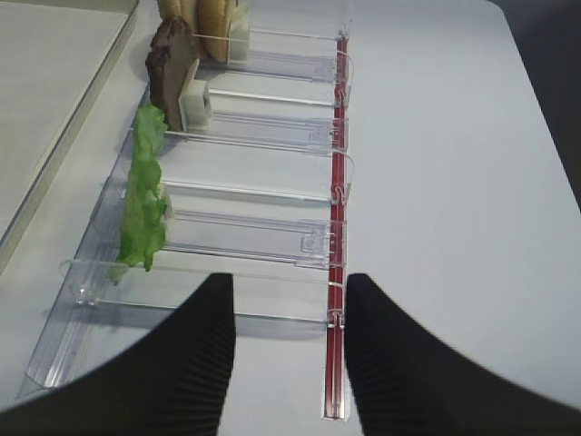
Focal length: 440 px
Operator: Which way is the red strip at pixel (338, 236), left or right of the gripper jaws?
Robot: right
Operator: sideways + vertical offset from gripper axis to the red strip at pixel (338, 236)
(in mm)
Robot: right: 37 mm, then down: 81 mm
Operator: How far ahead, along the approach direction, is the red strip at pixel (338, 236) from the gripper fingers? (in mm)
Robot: around 204 mm
